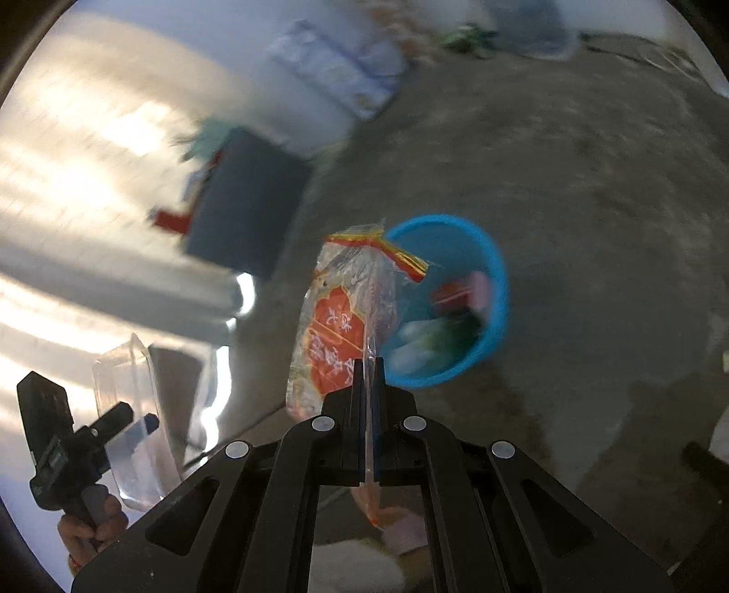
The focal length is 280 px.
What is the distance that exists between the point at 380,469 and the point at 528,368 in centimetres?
42.8

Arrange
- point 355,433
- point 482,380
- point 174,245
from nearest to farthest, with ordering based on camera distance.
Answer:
point 355,433, point 482,380, point 174,245

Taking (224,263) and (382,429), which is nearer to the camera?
(382,429)

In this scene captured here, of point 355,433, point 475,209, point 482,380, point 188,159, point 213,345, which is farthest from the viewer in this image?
point 213,345

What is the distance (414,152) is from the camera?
0.72 meters

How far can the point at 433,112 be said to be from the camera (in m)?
0.71

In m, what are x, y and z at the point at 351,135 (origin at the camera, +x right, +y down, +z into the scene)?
(-0.077, -0.674, 0.995)

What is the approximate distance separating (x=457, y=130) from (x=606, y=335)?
61.7 centimetres

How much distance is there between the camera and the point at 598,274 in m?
0.34

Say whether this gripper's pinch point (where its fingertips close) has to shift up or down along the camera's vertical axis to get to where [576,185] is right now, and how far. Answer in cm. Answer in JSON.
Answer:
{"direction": "up", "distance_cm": 25.7}

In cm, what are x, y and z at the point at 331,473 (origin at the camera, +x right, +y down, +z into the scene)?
(-1.1, 4.7, 6.5)

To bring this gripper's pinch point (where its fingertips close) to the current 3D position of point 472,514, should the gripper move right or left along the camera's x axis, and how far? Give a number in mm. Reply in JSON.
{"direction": "right", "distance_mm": 21}

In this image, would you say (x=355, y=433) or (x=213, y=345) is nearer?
(x=355, y=433)

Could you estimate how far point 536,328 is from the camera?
15.98 inches

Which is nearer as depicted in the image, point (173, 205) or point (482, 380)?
point (482, 380)

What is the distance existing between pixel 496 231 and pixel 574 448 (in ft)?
1.38

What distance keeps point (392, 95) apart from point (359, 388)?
1.14m

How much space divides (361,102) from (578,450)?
3.901ft

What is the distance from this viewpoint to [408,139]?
0.75 m

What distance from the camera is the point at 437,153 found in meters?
0.66

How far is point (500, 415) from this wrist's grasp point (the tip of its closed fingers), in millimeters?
391

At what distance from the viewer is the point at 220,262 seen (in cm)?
94.3

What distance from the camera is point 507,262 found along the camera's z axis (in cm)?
46.8

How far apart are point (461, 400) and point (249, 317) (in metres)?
0.96

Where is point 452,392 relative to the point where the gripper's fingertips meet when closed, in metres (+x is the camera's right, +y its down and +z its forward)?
(0.151, 0.134, 0.352)

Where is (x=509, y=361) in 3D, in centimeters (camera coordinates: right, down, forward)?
(23.7, 10.4, 42.5)

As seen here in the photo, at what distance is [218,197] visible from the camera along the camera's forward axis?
0.86m
